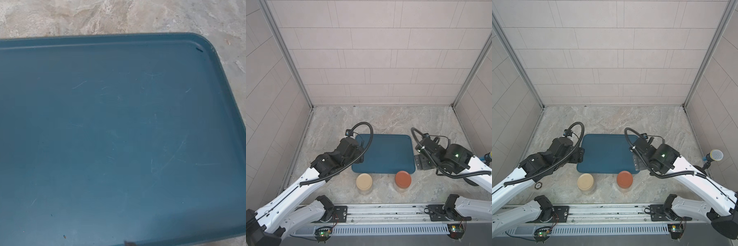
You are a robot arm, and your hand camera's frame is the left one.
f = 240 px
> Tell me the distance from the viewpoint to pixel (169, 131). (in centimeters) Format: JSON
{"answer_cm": 36.5}
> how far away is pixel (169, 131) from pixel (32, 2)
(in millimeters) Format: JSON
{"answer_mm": 257}
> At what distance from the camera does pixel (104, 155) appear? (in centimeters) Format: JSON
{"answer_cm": 31.3}
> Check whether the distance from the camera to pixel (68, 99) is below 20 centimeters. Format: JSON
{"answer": false}
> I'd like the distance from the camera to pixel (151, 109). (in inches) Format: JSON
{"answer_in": 14.3}
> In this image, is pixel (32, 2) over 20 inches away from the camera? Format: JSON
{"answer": false}
